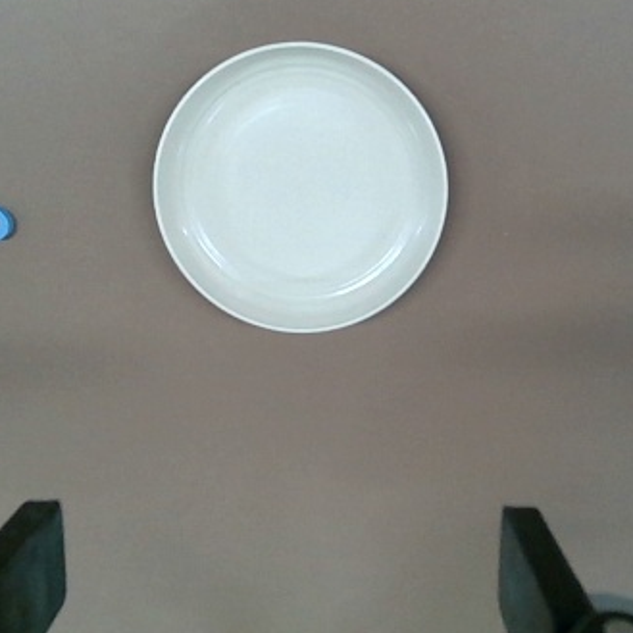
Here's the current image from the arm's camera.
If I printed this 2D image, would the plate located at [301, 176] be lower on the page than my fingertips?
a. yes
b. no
b
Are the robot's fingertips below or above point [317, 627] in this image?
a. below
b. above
b
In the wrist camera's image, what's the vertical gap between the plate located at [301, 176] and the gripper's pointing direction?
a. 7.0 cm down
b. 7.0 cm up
b
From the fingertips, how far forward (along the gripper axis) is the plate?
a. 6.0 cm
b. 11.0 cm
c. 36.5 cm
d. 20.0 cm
c
